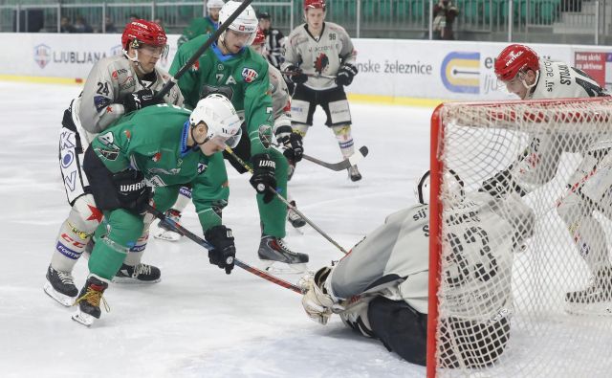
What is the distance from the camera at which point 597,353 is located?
18.6ft

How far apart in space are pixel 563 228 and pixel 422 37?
567 inches

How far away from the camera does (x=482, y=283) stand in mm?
5169

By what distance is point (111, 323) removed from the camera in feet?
21.3

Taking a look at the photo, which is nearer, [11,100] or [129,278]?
[129,278]

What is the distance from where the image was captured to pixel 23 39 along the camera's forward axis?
2546 cm

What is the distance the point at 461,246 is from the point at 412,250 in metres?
0.51

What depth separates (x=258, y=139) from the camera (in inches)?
316

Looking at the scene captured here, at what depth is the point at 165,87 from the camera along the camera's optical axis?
284 inches

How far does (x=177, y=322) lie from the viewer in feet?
21.6

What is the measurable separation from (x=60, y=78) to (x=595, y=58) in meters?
10.1

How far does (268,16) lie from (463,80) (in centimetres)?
296

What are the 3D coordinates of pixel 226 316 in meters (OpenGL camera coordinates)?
(-0.28, -0.45, -6.75)

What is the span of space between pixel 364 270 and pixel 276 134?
4033 mm

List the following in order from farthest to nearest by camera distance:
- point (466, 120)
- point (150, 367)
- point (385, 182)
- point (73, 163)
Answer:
point (385, 182)
point (73, 163)
point (150, 367)
point (466, 120)

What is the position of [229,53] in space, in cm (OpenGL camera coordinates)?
(-34, 60, -846)

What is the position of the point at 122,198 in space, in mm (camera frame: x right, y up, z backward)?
(-608, -32, -6339)

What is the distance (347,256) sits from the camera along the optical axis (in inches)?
227

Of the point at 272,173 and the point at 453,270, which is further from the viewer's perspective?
the point at 272,173

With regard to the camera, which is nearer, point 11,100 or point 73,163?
point 73,163

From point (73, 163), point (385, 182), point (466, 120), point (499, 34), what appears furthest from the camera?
point (499, 34)

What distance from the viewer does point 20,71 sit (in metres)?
25.6

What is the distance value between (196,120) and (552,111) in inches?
54.3
